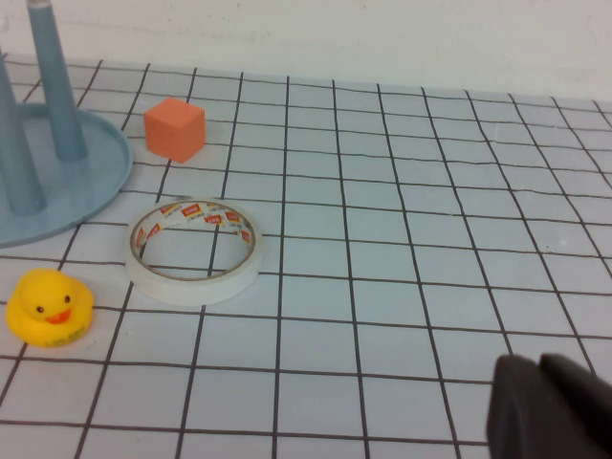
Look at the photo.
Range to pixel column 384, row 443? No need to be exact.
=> ~31 cm
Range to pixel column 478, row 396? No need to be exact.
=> ~34 cm
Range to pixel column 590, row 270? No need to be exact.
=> ~43 cm
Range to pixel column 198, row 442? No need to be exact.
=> ~30 cm
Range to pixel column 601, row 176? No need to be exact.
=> ~53 cm
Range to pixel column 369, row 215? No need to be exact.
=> ~45 cm
